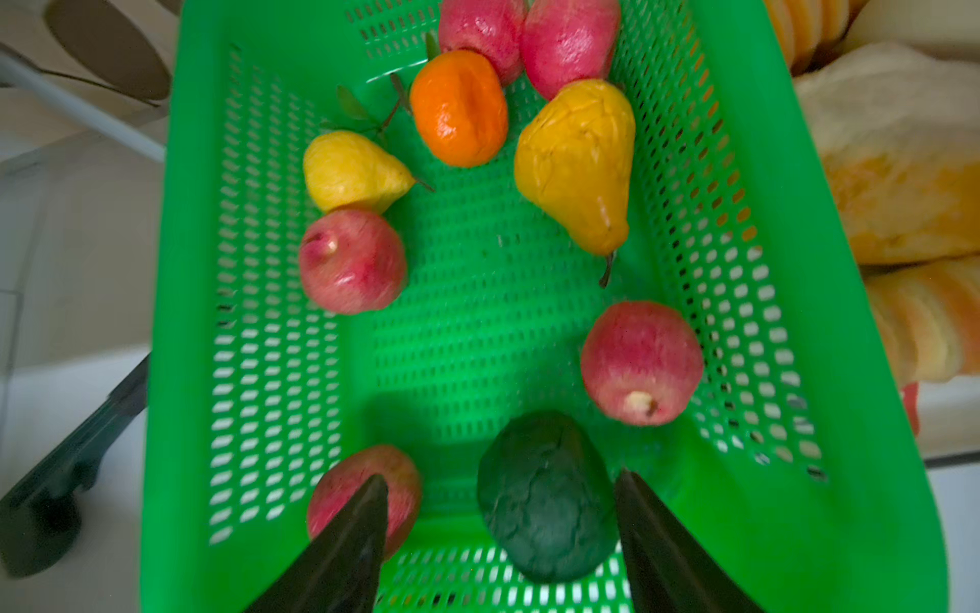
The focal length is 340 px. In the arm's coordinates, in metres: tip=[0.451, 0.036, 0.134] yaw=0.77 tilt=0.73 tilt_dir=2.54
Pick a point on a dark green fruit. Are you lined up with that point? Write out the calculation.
Dark green fruit: at (542, 479)
Where the gripper would land if it went straight down: (520, 456)
Error right in the picture ≈ 0.009 m
Error up in the picture ≈ -0.008 m
Picture right, in the arm's axes = (cos(yaw), sin(yaw)) = (cos(0.77), sin(0.77)) = (0.718, 0.696)
Picture up, in the arm's axes = (-sin(yaw), cos(yaw)) = (-0.696, 0.718)
Move = error right * picture right + error up * picture up = 0.009 * (0.718, 0.696) + (-0.008) * (-0.696, 0.718) = (0.012, 0.001) m
Target = tip + move = (0.451, 0.036) + (0.012, 0.001) = (0.463, 0.037) m
Distance to move = sqrt(0.012^2 + 0.001^2) = 0.012 m
Lined up (within 0.02 m)? 0.012 < 0.02, so yes
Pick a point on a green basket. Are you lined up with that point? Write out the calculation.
Green basket: at (784, 469)
Where the gripper would land if it went straight down: (520, 456)
Error right in the picture ≈ 0.098 m
Error up in the picture ≈ -0.001 m
Picture right, in the arm's axes = (cos(yaw), sin(yaw)) = (cos(0.77), sin(0.77)) = (0.718, 0.696)
Picture up, in the arm's axes = (-sin(yaw), cos(yaw)) = (-0.696, 0.718)
Move = error right * picture right + error up * picture up = 0.098 * (0.718, 0.696) + (-0.001) * (-0.696, 0.718) = (0.071, 0.067) m
Target = tip + move = (0.451, 0.036) + (0.071, 0.067) = (0.522, 0.103) m
Distance to move = sqrt(0.071^2 + 0.067^2) = 0.098 m
Lined up (within 0.02 m)? 0.098 >= 0.02, so no
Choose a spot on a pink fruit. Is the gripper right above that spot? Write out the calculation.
Pink fruit: at (641, 352)
Where the gripper would land if it went straight down: (520, 456)
Error right in the picture ≈ 0.053 m
Error up in the picture ≈ 0.040 m
Picture right, in the arm's axes = (cos(yaw), sin(yaw)) = (cos(0.77), sin(0.77)) = (0.718, 0.696)
Picture up, in the arm's axes = (-sin(yaw), cos(yaw)) = (-0.696, 0.718)
Move = error right * picture right + error up * picture up = 0.053 * (0.718, 0.696) + 0.040 * (-0.696, 0.718) = (0.010, 0.066) m
Target = tip + move = (0.451, 0.036) + (0.010, 0.066) = (0.461, 0.102) m
Distance to move = sqrt(0.010^2 + 0.066^2) = 0.067 m
Lined up (within 0.02 m)? 0.067 >= 0.02, so no
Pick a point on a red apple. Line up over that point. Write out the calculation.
Red apple: at (383, 461)
Where the gripper would land if it went straight down: (520, 456)
Error right in the picture ≈ -0.076 m
Error up in the picture ≈ -0.008 m
Picture right, in the arm's axes = (cos(yaw), sin(yaw)) = (cos(0.77), sin(0.77)) = (0.718, 0.696)
Picture up, in the arm's axes = (-sin(yaw), cos(yaw)) = (-0.696, 0.718)
Move = error right * picture right + error up * picture up = -0.076 * (0.718, 0.696) + (-0.008) * (-0.696, 0.718) = (-0.049, -0.059) m
Target = tip + move = (0.451, 0.036) + (-0.049, -0.059) = (0.402, -0.023) m
Distance to move = sqrt((-0.049)^2 + (-0.059)^2) = 0.077 m
Lined up before the move (within 0.02 m)? 0.077 >= 0.02, so no
